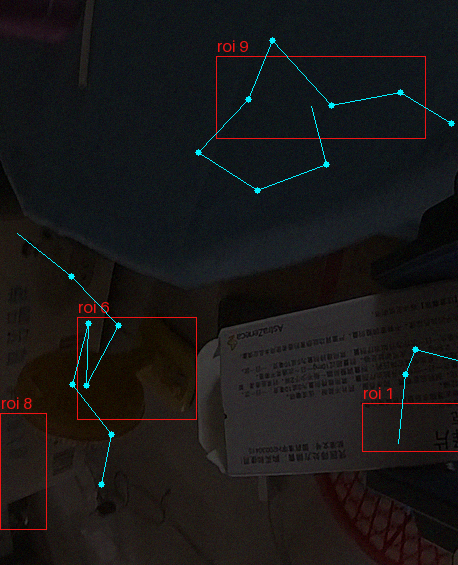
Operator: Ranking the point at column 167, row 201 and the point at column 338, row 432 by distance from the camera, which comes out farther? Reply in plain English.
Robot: Given the point at column 167, row 201 and the point at column 338, row 432, the farther one from the lens is the point at column 167, row 201.
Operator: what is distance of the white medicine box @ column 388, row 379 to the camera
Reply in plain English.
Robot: Looking through the camera, the white medicine box @ column 388, row 379 is about 4 inches away.
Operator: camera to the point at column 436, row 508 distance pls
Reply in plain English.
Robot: The depth at the point at column 436, row 508 is 3 inches.
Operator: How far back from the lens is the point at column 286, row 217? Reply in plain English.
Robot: The distance from the camera to the point at column 286, row 217 comes out to 10 inches.
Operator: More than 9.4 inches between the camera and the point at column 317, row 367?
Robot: no
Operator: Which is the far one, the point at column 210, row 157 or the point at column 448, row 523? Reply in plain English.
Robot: Looking at the point at column 210, row 157 and the point at column 448, row 523, the one further back is the point at column 210, row 157.
